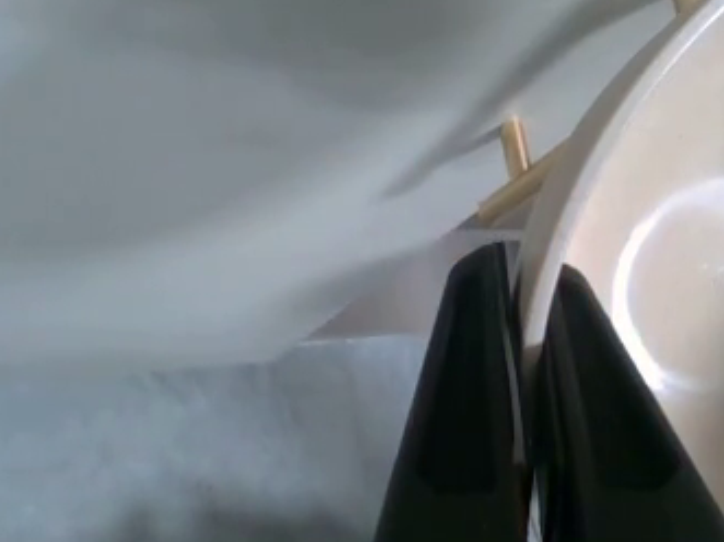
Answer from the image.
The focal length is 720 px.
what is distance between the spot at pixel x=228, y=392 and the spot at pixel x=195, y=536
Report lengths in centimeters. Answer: 14.9 centimeters
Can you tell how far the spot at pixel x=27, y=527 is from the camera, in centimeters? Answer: 67.4 centimeters
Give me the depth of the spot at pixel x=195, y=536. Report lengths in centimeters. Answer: 72.8 centimeters
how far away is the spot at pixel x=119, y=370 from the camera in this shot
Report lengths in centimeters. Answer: 70.9 centimeters
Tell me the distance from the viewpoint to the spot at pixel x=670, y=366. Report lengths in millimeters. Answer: 178 millimeters
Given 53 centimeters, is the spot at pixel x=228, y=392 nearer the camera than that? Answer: no
